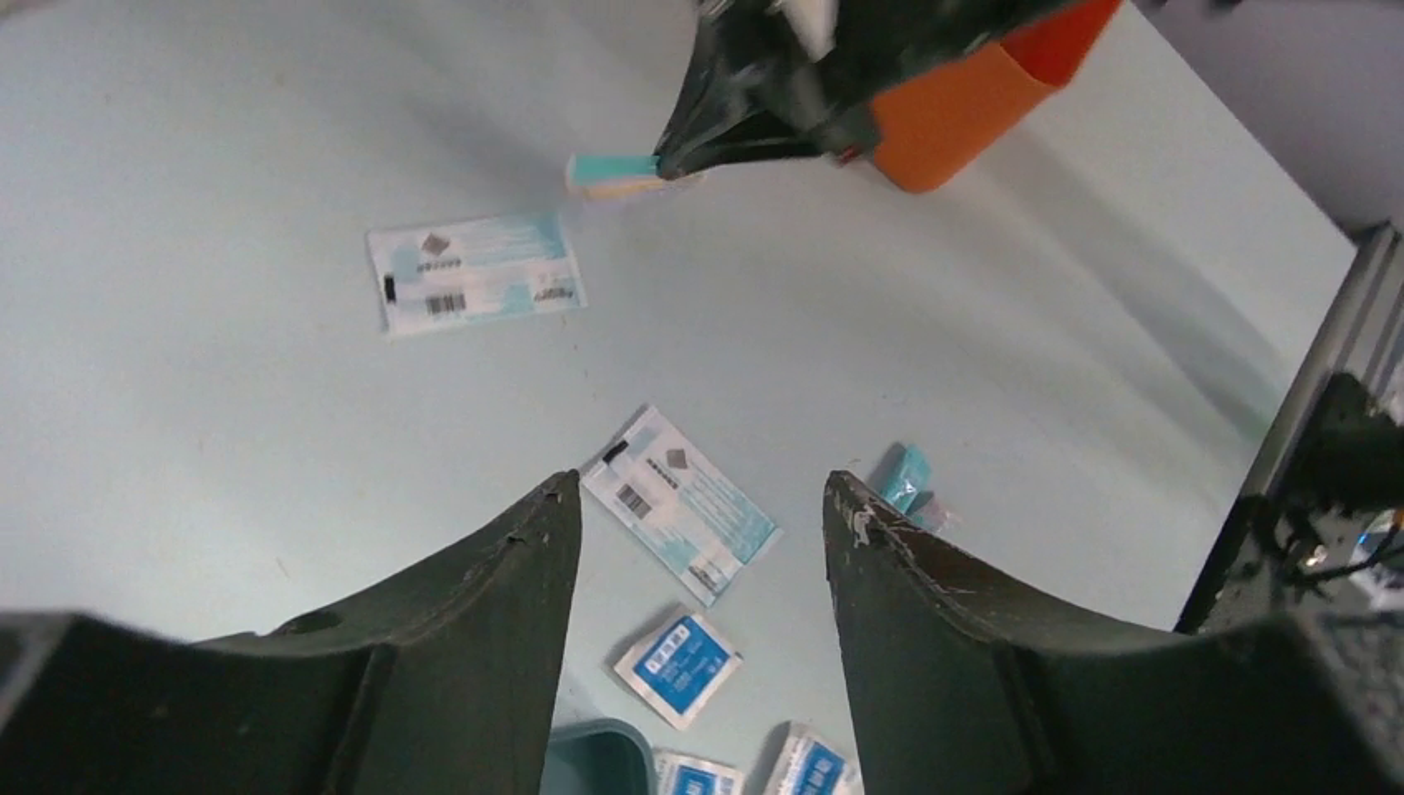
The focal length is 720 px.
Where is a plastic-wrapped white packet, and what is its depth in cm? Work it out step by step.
Location: (679, 663)
Endpoints: (645, 702), (712, 628)
Apparent span = sqrt((712 - 645)^2 + (702 - 628)^2) = 100 px
Real span ≈ 4.8 cm
Distance from the camera = focal length * real span / apparent span = 720 * 4.8 / 100 = 34.6 cm
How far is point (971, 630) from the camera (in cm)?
6.8
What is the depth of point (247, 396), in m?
0.333
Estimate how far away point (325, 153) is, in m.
0.376
